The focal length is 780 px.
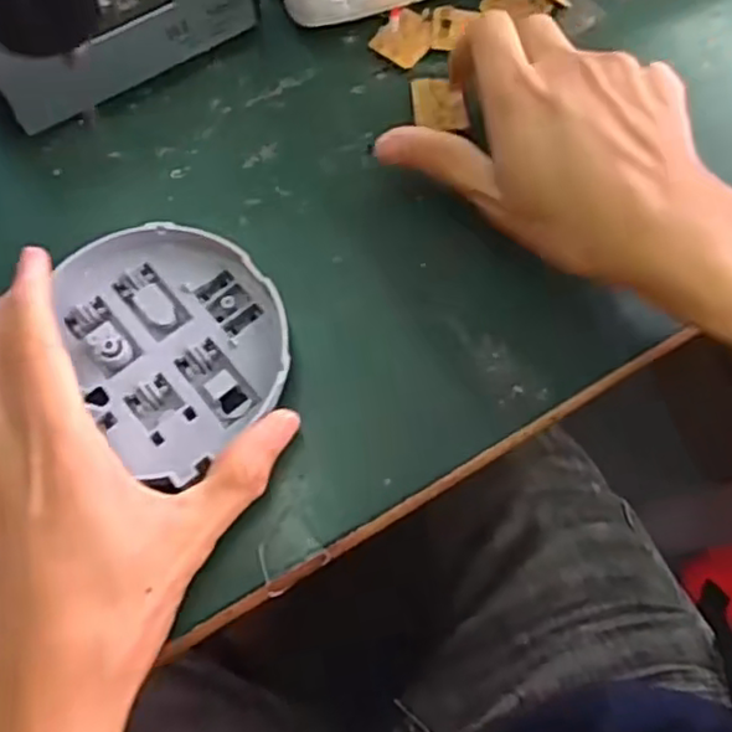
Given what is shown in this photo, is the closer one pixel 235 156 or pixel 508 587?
pixel 235 156

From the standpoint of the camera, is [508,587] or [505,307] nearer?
[505,307]

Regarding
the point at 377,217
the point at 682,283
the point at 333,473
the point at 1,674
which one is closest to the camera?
the point at 1,674

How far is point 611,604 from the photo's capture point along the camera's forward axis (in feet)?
1.656

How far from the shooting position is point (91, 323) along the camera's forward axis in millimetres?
320

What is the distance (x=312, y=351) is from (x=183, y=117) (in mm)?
131

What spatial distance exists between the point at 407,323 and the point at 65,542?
0.163 m

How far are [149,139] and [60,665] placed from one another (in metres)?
0.228

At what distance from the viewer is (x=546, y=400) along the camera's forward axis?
33.4 centimetres

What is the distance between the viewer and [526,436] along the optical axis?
0.328 m

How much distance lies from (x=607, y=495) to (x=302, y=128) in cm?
35.8

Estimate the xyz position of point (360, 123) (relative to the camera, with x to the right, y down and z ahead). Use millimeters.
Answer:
(-3, -116, 364)

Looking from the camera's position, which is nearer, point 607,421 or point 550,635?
point 550,635

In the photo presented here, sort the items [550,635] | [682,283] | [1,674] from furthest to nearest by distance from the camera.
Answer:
[550,635], [682,283], [1,674]

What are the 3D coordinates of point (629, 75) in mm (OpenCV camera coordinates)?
(104, -115, 303)

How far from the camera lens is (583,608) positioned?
503mm

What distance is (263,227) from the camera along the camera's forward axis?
1.143 feet

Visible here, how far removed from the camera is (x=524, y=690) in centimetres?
48.3

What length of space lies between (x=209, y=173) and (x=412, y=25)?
125 millimetres

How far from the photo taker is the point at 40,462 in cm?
26.0

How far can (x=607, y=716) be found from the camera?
458 millimetres

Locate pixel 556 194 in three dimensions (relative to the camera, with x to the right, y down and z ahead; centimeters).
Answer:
(7.3, -6.6, 29.4)

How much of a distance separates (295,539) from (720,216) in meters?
0.202
